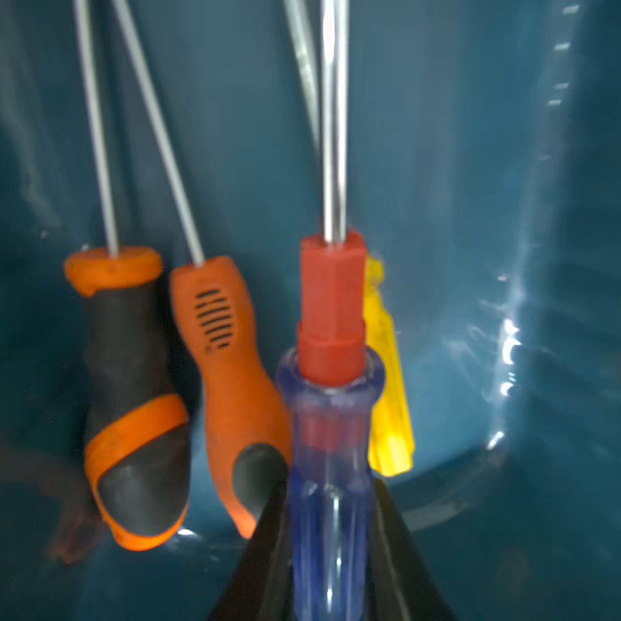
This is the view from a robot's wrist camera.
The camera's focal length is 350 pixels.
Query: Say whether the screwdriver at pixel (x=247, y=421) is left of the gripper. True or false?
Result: true
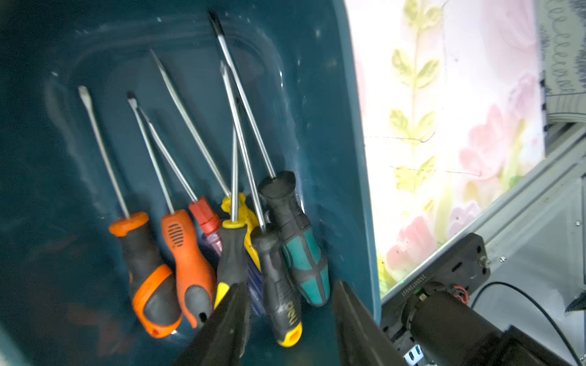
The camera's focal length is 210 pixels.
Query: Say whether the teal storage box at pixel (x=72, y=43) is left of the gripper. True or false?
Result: true
